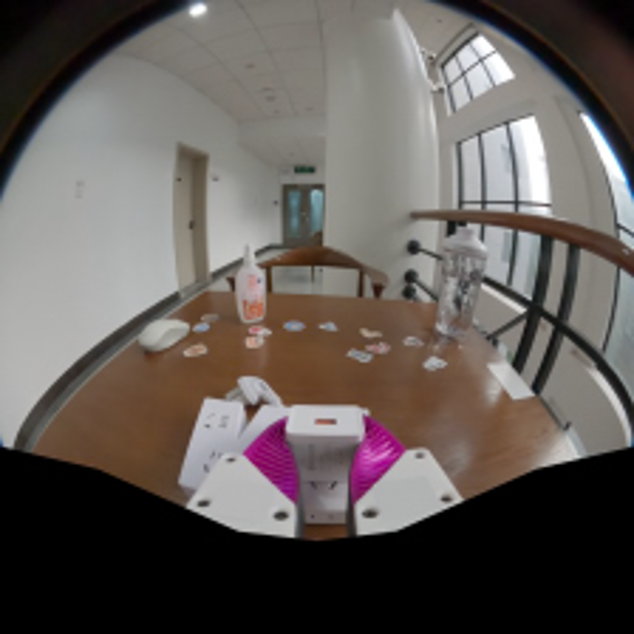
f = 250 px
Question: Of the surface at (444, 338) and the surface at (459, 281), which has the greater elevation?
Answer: the surface at (459, 281)

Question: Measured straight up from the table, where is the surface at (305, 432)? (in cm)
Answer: 9.7cm

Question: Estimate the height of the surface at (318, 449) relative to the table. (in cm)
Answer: 8.4cm

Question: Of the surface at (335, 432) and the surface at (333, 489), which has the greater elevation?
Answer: the surface at (335, 432)

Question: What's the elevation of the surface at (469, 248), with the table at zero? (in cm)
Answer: 17.2cm

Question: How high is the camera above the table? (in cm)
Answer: 19.8cm

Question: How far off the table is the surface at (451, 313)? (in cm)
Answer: 5.5cm

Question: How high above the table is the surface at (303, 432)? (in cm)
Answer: 9.7cm

